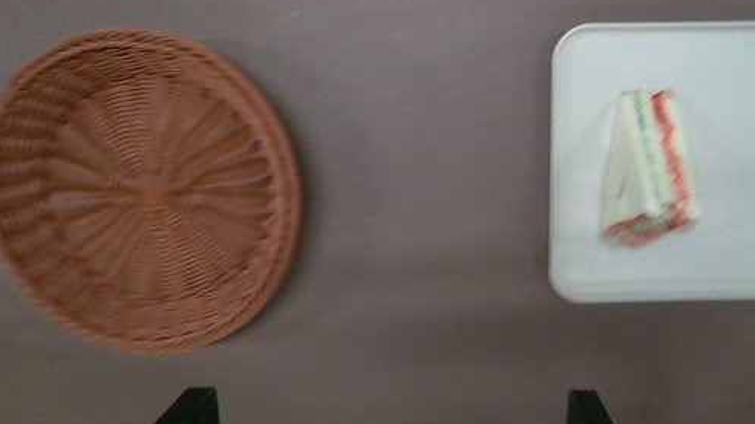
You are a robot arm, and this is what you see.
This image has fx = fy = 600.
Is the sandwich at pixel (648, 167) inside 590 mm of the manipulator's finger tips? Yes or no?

Yes

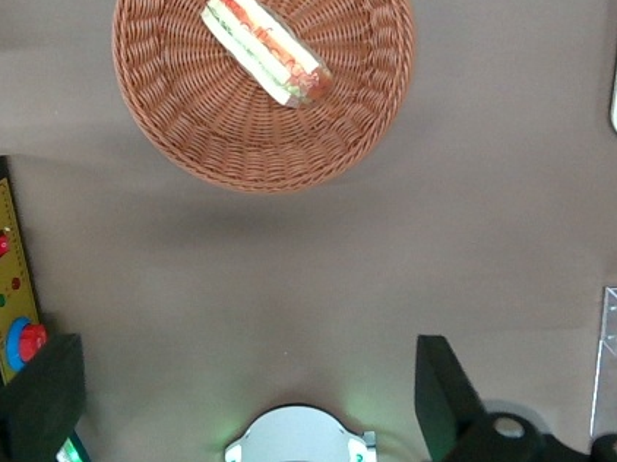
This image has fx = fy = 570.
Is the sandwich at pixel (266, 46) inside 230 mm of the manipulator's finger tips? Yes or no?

No

